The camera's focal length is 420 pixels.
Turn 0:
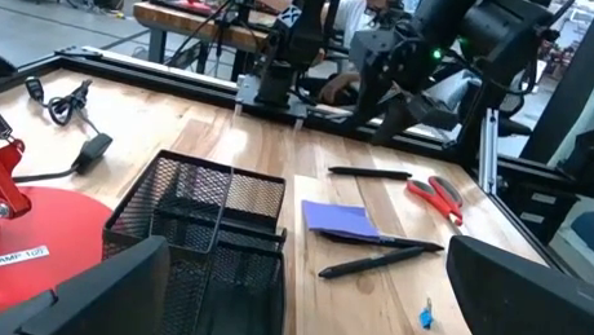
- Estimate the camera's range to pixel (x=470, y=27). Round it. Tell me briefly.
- It's roughly 48 cm from the lens.
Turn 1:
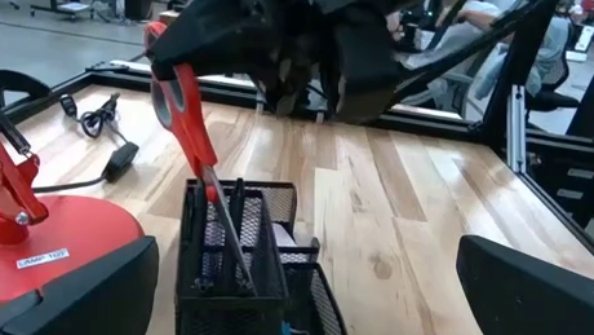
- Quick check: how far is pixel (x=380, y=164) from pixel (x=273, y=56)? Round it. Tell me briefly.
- Somewhere around 40 cm.
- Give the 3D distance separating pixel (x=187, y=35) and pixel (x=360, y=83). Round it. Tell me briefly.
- roughly 10 cm
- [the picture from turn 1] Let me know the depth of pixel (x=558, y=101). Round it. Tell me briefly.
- Its depth is about 318 cm.
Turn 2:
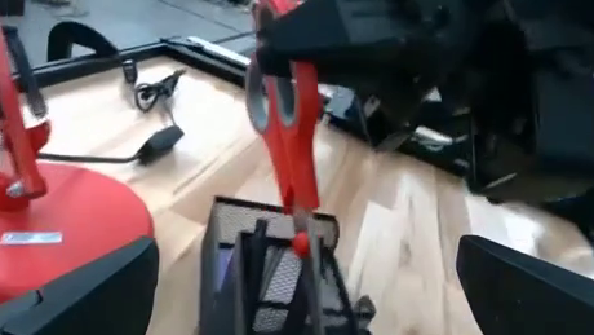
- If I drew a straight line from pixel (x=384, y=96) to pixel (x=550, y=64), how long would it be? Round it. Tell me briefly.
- It comes to 6 cm.
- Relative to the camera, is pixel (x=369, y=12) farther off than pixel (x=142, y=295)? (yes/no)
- yes
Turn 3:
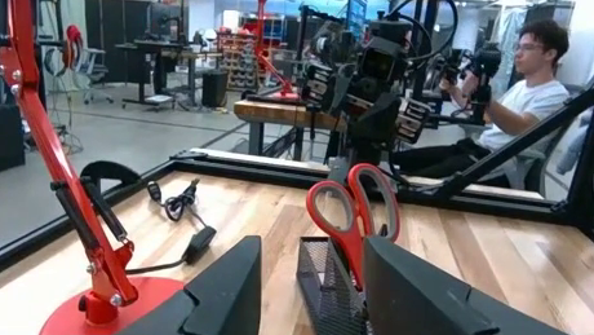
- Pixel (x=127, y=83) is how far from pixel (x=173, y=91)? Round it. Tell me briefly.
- Best guess: 61 cm.
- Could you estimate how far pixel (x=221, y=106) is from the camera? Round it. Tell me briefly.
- Estimated at 534 cm.
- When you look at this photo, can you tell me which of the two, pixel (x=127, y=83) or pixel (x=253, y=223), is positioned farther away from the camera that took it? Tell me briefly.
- Pixel (x=127, y=83).
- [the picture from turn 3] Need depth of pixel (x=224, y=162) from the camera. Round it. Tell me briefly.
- The camera is 88 cm from pixel (x=224, y=162).
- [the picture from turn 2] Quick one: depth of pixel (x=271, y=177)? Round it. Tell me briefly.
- About 49 cm.
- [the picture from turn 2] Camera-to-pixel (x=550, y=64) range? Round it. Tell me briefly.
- Its depth is about 16 cm.
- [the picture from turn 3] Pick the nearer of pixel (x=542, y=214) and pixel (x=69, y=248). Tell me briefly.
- That would be pixel (x=69, y=248).
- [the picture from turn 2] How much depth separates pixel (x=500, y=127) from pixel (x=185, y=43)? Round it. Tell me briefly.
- Pixel (x=185, y=43) is 59 cm farther back.
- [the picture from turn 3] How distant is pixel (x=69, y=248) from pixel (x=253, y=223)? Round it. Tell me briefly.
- Looks like 25 cm.
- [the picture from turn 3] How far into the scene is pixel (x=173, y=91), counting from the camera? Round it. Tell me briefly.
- About 538 cm from the camera.
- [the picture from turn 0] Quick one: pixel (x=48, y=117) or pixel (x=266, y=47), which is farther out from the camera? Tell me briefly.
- Pixel (x=266, y=47), it's more distant.
